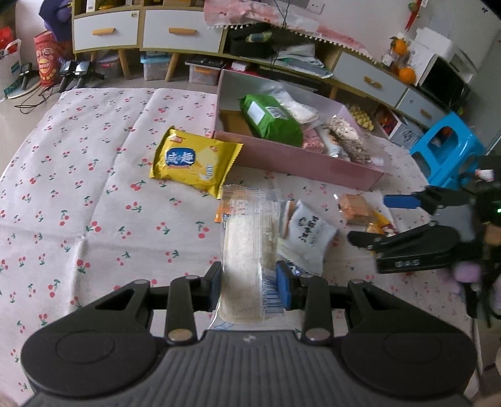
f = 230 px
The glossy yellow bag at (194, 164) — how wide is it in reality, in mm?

55 mm

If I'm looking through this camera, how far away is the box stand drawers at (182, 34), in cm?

77 cm

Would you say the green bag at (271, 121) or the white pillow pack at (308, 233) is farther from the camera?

the green bag

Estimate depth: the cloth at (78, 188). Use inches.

8 in

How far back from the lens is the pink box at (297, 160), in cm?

28 cm

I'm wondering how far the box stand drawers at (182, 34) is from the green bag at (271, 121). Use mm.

879 mm

